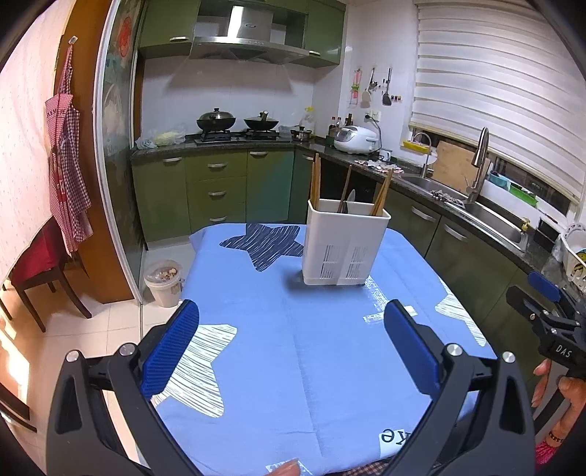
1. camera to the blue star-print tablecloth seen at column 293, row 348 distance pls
about 31.7 cm
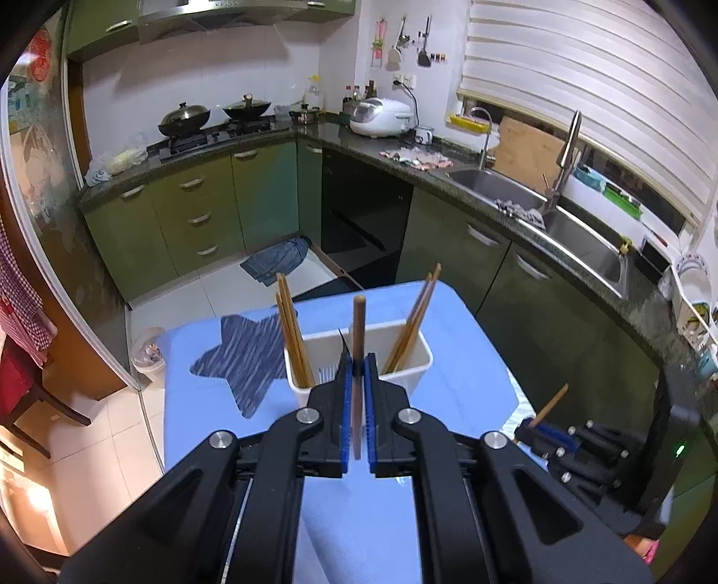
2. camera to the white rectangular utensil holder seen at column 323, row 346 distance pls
about 29.7 cm
